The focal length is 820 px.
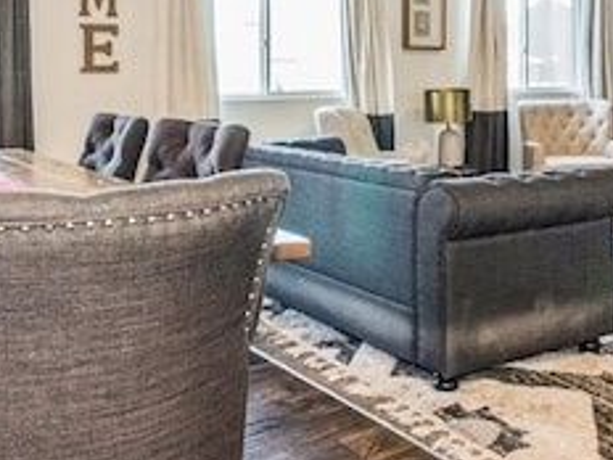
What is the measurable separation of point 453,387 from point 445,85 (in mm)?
4444

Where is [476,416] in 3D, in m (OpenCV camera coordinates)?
(0.55, 0.59, 2.78)

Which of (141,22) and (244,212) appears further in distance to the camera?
(141,22)

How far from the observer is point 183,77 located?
542cm

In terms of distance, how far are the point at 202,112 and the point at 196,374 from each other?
177 inches

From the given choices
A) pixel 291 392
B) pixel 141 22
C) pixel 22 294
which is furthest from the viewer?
pixel 141 22

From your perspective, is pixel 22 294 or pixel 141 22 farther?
pixel 141 22

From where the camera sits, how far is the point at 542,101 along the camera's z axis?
7.34m

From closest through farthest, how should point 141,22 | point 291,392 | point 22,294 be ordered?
1. point 22,294
2. point 291,392
3. point 141,22

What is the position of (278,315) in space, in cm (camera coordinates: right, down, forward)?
(-13, 38, 394)

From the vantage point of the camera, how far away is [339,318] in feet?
11.3

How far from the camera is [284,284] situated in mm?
3875

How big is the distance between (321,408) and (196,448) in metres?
1.70

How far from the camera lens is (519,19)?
7.54 m

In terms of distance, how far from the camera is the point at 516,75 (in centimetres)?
761

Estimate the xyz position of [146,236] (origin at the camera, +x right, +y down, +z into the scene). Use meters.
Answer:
(-0.20, 0.00, 1.01)

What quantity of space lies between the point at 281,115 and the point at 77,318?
17.2 ft

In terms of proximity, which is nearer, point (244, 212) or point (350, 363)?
point (244, 212)

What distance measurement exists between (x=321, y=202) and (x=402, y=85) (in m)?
3.56

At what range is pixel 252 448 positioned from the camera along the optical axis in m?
2.60

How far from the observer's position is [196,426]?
1.19 m

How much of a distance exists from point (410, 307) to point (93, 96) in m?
3.01

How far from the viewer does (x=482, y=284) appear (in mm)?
2933
